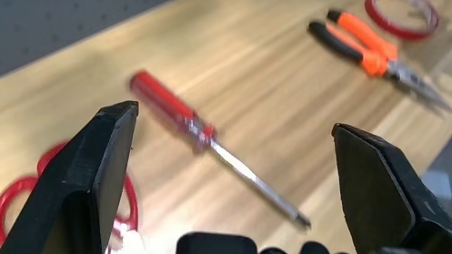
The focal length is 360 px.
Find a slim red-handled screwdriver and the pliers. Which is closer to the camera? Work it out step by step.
Slim red-handled screwdriver: pixel (171, 109), depth ≈ 27.7 cm
Pliers: pixel (373, 53), depth ≈ 35.1 cm
Depths: 27.7 < 35.1
Closer to the camera: slim red-handled screwdriver
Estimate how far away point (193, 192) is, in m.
0.26
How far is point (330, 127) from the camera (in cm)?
30.6
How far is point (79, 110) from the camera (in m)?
0.30
